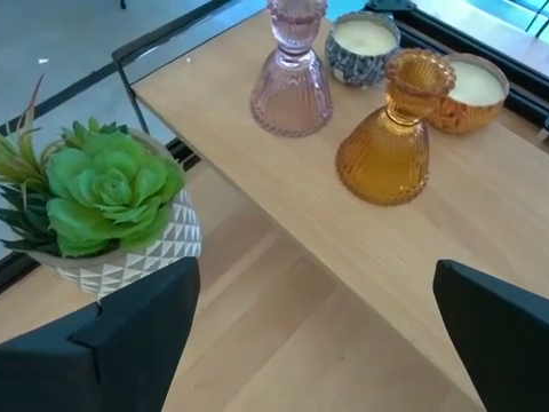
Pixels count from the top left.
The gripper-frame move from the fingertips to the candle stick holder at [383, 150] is 0.058 meters to the right, 0.008 meters up and 0.151 meters forward.
